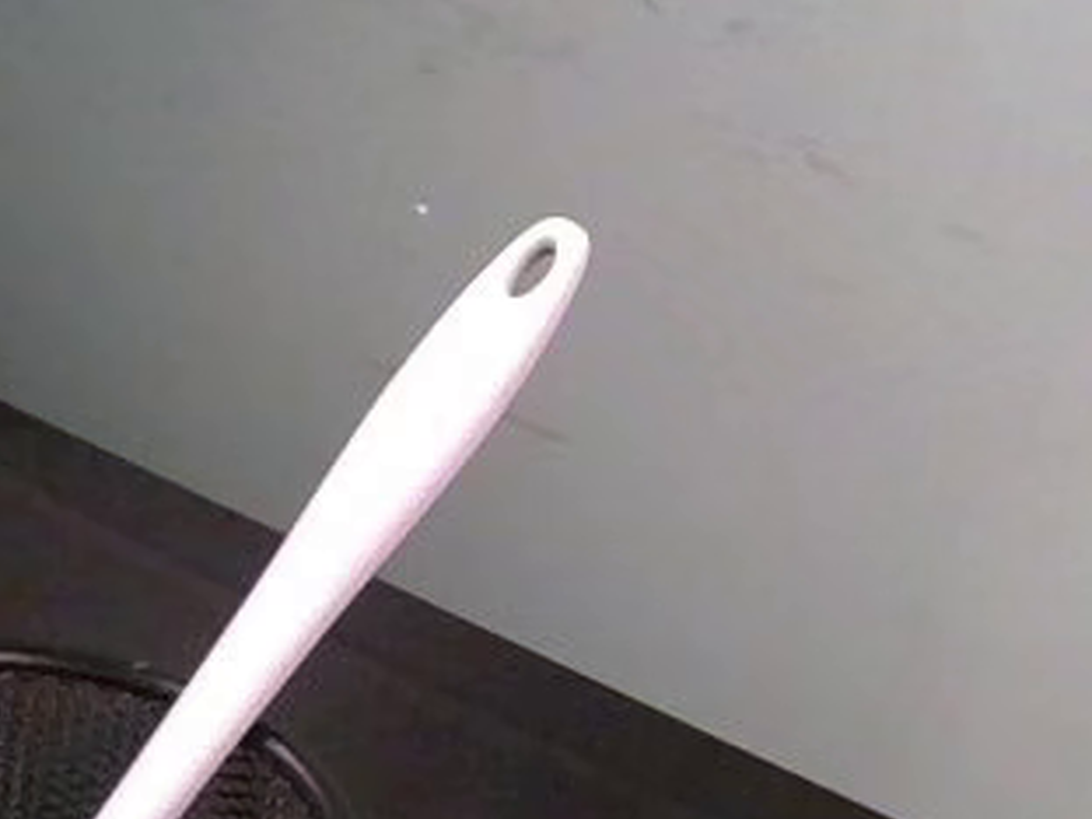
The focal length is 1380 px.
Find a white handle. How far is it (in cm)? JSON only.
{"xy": [432, 418], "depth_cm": 20.6}
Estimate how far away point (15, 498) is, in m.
0.43
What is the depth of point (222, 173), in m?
0.77
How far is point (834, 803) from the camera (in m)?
0.42
